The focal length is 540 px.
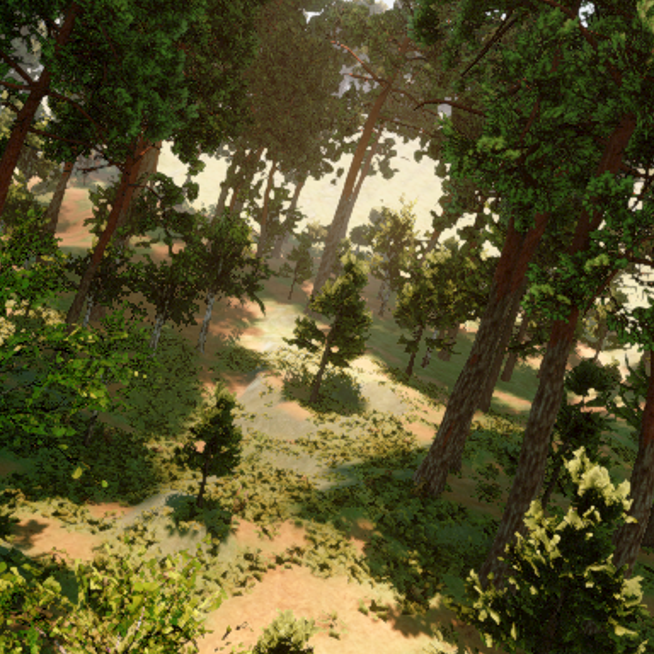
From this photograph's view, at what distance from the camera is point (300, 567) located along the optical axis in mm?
15976

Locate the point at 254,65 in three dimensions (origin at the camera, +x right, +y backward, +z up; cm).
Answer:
(-683, -4821, 2454)

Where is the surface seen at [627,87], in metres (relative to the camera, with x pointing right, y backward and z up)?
(6.91, -12.05, 5.53)

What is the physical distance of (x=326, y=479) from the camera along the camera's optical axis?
887 inches

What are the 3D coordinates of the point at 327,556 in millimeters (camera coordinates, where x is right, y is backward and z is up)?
(-2, -16644, -6449)

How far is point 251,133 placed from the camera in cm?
4719

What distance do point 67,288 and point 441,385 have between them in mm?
25408

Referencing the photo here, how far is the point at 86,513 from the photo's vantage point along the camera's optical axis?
16604 millimetres

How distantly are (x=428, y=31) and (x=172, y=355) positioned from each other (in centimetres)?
2476

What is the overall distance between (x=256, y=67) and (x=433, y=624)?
1843 inches

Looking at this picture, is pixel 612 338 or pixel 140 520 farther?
pixel 612 338

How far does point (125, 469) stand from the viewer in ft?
67.9

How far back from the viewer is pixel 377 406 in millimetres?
32846

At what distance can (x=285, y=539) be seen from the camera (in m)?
17.0

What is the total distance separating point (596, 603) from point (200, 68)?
33902 mm

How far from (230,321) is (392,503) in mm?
27102

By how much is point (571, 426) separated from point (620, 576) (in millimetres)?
7609

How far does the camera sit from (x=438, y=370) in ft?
143

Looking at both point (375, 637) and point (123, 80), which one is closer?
point (375, 637)

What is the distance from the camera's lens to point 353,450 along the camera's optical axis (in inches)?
983

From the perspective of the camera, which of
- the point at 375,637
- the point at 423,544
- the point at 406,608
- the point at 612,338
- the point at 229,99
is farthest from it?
the point at 612,338

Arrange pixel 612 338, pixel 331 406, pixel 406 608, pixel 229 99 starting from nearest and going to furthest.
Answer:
pixel 406 608, pixel 331 406, pixel 229 99, pixel 612 338
